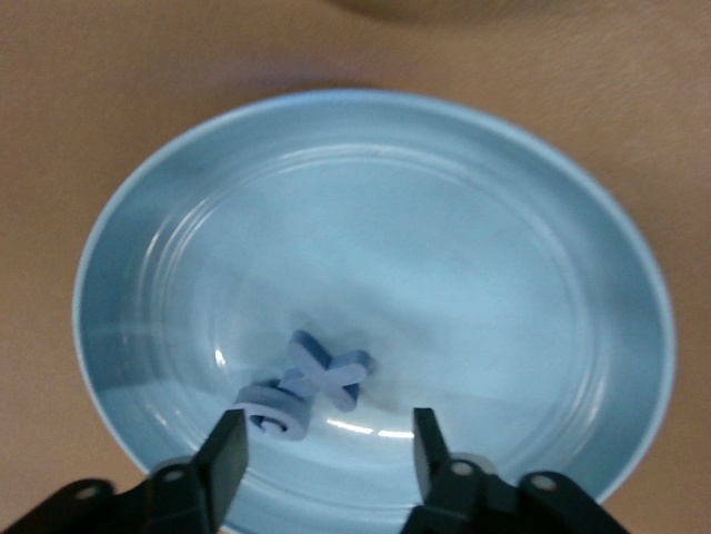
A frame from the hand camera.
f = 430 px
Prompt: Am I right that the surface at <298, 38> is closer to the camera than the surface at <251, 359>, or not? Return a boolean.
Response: True

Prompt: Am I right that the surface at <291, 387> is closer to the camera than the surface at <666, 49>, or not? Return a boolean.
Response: False

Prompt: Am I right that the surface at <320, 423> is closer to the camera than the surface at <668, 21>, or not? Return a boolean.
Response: False

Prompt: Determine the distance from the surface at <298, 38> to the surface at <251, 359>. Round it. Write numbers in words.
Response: Five inches.

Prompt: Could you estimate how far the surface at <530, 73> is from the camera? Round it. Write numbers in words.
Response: Five inches.

